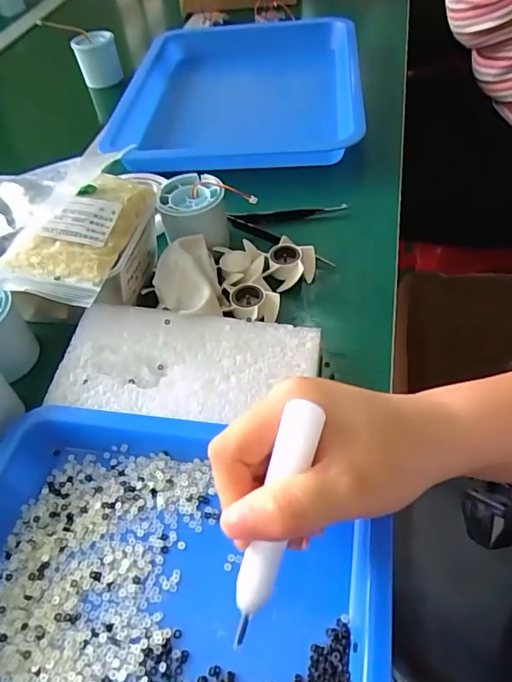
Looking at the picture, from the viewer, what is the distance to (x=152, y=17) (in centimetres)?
149.2

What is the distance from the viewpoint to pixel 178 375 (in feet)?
1.022

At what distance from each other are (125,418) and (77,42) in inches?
23.06

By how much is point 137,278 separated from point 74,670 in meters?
0.242

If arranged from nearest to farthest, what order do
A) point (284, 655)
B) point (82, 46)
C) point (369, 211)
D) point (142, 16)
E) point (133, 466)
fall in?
point (284, 655)
point (133, 466)
point (369, 211)
point (82, 46)
point (142, 16)

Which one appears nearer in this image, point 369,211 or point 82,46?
point 369,211

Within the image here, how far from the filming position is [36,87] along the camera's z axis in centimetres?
112.0

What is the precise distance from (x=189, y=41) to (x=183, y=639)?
69.3cm

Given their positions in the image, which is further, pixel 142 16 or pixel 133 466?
pixel 142 16

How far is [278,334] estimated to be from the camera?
323 millimetres

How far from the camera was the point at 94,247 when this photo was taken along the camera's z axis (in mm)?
325

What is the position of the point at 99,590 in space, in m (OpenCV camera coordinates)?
(-0.079, 0.125, 0.251)

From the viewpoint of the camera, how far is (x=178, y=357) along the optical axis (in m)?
0.321

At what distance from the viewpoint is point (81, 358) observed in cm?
32.4

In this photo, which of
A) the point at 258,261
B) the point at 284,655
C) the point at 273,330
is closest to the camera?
the point at 284,655

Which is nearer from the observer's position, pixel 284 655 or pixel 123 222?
pixel 284 655

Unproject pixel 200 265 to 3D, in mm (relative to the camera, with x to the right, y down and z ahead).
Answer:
(-40, -55, 361)

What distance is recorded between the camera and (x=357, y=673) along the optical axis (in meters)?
0.211

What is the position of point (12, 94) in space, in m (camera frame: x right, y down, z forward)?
(-0.575, -0.581, 1.178)

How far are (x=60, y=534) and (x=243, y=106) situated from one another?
2.186 feet

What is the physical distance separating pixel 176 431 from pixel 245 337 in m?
0.077

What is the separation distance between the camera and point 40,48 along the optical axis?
1.003 metres

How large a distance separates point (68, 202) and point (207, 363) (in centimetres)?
14.9
